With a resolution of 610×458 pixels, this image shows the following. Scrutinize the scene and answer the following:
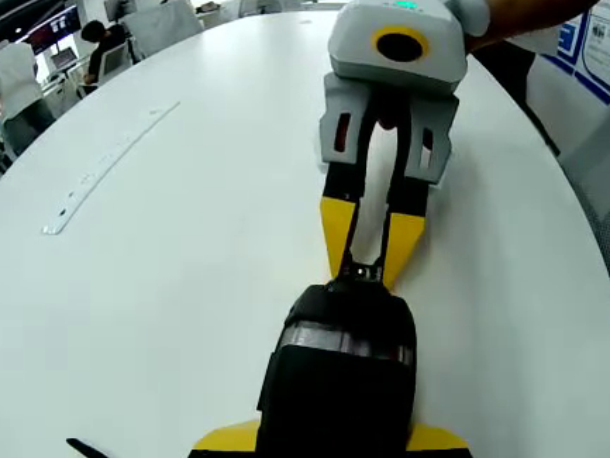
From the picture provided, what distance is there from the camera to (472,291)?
0.18 m

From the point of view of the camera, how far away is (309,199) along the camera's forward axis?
247mm

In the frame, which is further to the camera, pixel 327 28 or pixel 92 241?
pixel 327 28

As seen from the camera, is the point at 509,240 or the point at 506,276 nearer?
the point at 506,276

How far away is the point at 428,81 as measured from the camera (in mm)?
148

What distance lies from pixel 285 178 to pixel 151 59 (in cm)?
105.0

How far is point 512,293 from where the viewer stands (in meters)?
0.17

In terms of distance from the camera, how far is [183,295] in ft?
0.64

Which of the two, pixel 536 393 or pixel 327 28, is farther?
pixel 327 28

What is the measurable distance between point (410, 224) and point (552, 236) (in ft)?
0.54

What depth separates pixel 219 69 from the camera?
568 millimetres

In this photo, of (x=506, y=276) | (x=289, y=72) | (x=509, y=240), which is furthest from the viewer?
(x=289, y=72)

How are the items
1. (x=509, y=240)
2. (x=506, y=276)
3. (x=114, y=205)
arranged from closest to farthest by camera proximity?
1. (x=506, y=276)
2. (x=509, y=240)
3. (x=114, y=205)

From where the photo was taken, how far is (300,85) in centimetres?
43.6

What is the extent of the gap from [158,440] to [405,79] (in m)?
0.26

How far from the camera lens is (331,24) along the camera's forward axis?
91.2 cm

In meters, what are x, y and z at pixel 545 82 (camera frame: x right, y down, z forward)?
(1.797, -1.286, 1.579)

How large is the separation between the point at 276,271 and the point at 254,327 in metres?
0.04

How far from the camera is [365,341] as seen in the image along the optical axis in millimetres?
76

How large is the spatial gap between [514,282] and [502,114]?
1.077 ft

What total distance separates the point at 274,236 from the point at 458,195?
164mm

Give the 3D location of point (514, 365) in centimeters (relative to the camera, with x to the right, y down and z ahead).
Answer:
(12.9, 8.1, 13.7)

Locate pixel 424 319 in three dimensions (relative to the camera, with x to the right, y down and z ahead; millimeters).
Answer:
(73, 55, 167)
